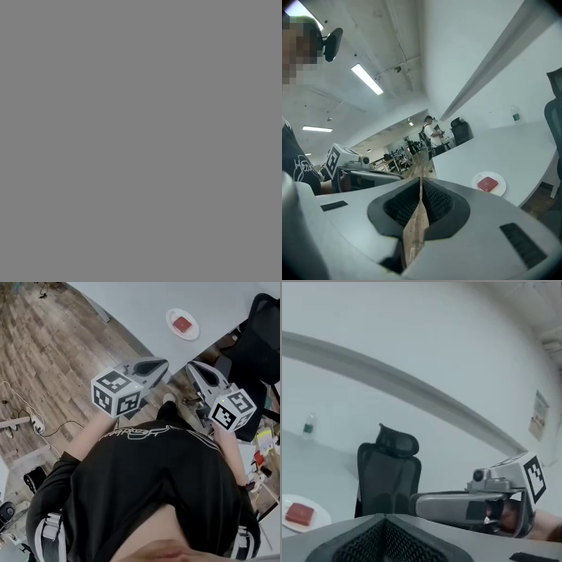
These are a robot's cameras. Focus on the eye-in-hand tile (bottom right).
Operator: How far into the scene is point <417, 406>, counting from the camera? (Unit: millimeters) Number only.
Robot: 1172
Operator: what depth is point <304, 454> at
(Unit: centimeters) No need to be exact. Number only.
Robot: 56
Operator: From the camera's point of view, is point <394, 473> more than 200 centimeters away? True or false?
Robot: false
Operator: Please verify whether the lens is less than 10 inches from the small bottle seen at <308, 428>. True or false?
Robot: false
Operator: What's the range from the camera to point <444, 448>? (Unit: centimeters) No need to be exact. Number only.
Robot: 127
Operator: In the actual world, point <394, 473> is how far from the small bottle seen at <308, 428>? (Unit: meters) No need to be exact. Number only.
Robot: 0.70
